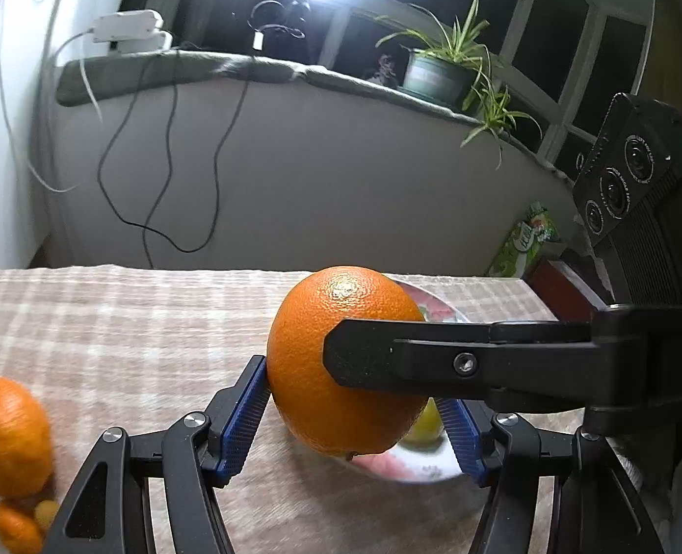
closest to cam between the point at x=533, y=88 and the point at x=288, y=144?
point at x=288, y=144
For this image, is the camera closer to the point at x=365, y=105 or not, when compared with the point at x=274, y=309? Reply YES or NO.
NO.
What depth would a depth sensor at the camera report for the point at x=376, y=428 in inches? Number only.
3.3
I wonder if the point at x=204, y=358 is further away from the camera than the point at x=430, y=84. Reply YES or NO.
NO.
Estimate the true distance between the point at x=288, y=144 and the point at x=533, y=88. Answer in inches. Number only.
65.5
